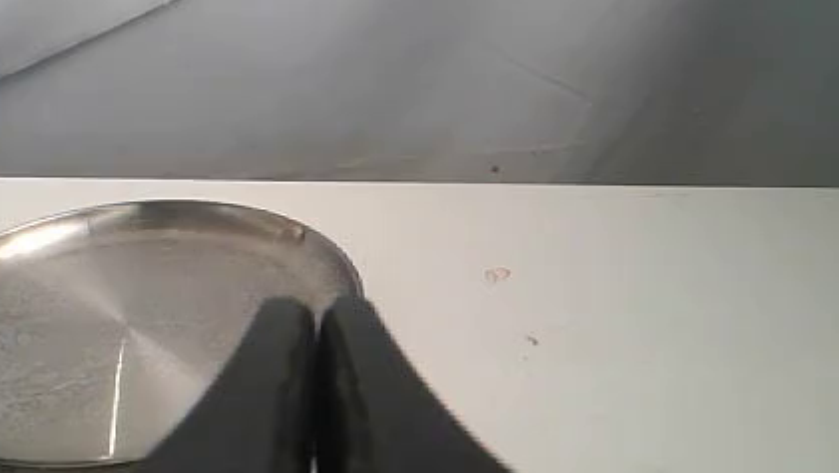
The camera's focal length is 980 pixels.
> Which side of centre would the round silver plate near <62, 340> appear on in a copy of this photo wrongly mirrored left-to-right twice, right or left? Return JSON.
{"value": "left"}
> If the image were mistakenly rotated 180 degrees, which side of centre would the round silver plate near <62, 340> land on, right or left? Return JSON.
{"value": "right"}
